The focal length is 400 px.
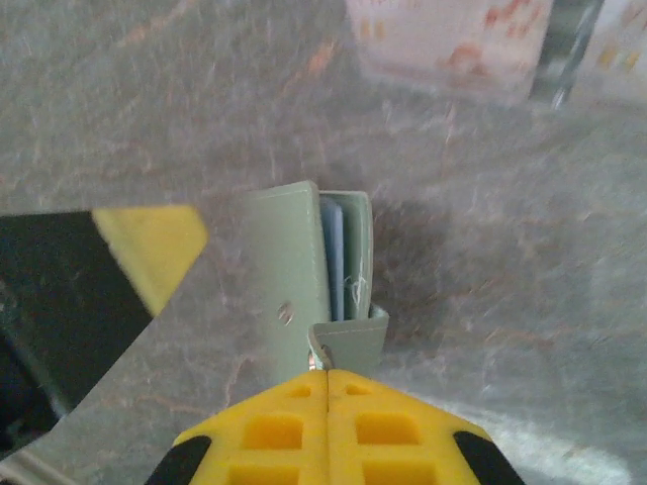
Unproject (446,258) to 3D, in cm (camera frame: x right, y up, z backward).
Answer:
(6.1, -1.0, -20.2)

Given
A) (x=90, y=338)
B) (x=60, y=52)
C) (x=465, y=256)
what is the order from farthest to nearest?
(x=60, y=52), (x=465, y=256), (x=90, y=338)

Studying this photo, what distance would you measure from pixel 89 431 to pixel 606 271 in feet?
1.365

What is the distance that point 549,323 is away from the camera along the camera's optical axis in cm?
18.1

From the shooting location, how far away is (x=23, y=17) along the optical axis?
368mm

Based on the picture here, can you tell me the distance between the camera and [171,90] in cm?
28.5

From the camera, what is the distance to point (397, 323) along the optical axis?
0.706 feet

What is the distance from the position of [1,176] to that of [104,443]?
288 mm

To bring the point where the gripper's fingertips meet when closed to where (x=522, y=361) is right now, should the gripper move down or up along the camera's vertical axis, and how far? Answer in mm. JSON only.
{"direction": "down", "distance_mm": 23}

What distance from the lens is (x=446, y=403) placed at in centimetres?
20.5

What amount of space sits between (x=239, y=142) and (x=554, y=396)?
0.743ft

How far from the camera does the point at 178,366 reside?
0.973 feet

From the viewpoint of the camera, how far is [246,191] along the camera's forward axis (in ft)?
0.846

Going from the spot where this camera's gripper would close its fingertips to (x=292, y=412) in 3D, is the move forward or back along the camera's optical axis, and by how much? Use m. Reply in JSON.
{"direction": "back", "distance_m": 0.022}

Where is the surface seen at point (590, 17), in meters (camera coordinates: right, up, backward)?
(0.092, 0.077, -0.136)

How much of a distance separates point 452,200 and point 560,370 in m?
0.093

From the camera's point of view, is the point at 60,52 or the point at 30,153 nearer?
the point at 60,52

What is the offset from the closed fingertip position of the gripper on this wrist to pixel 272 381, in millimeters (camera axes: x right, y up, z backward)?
(-36, -57, -162)

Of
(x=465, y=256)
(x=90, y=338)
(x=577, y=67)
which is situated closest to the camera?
(x=90, y=338)

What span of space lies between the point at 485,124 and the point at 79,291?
180mm

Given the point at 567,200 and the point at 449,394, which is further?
the point at 449,394

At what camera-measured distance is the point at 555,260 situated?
17.9cm

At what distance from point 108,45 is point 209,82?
4.63 inches

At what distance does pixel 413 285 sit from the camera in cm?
21.0

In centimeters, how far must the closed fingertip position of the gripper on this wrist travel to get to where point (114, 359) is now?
6.4

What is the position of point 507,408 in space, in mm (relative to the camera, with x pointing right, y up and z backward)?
(88, -83, -191)
